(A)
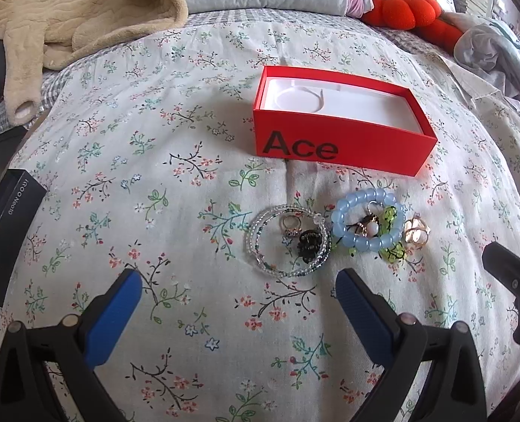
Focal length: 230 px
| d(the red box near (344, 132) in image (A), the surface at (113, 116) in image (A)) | 30.6 cm |
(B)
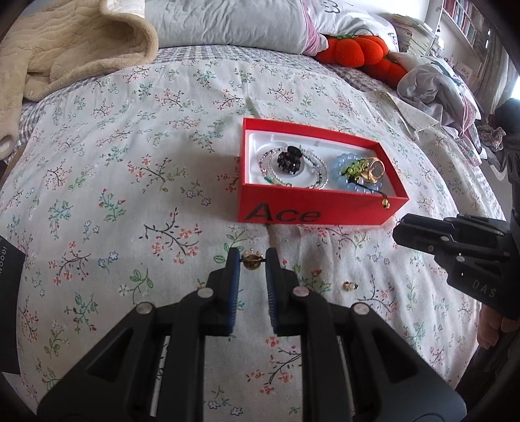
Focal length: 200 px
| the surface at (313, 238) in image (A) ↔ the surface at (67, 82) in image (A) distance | 66.6 cm |
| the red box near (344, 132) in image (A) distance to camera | 18.0 cm |
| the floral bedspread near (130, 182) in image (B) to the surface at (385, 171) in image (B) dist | 29.8 cm |
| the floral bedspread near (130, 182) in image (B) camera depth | 19.6 cm |
